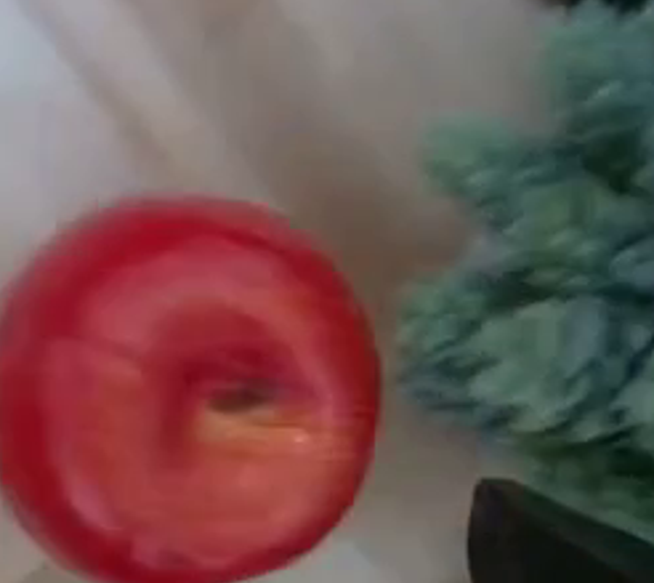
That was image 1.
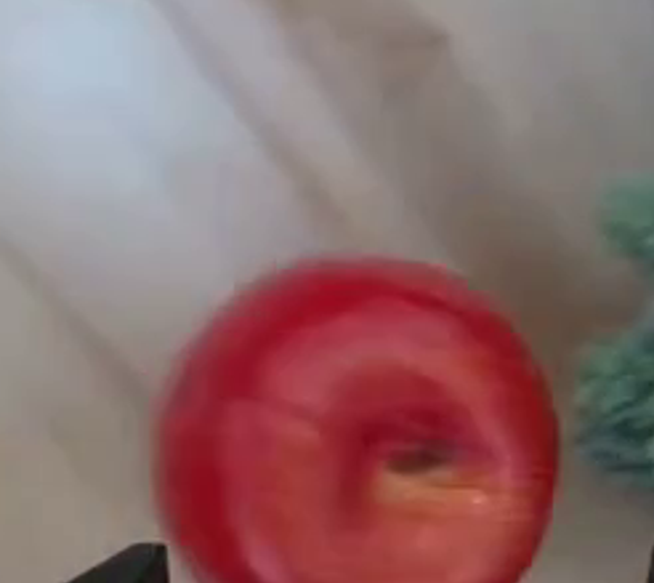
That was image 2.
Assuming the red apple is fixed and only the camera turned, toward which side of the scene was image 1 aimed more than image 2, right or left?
right
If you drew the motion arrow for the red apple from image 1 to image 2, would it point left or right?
right
